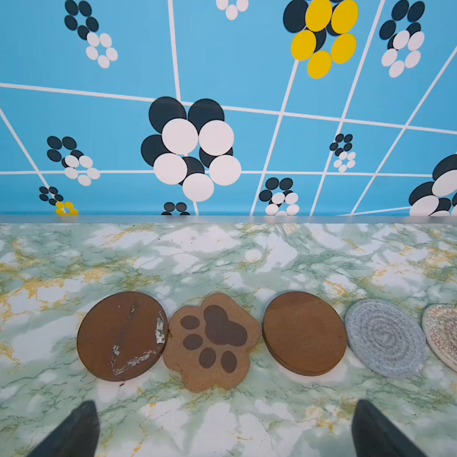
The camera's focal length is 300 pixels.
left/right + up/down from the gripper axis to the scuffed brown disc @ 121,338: It's 123 mm left and 176 mm down in the gripper's frame.
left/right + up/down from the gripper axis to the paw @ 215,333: The in-plane displacement from the gripper axis to the paw @ 215,333 amounts to 4 mm left and 182 mm down.
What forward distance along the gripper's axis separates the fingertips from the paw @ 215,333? 239 mm forward.
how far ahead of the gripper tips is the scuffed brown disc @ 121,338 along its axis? 223 mm in the pointing direction.
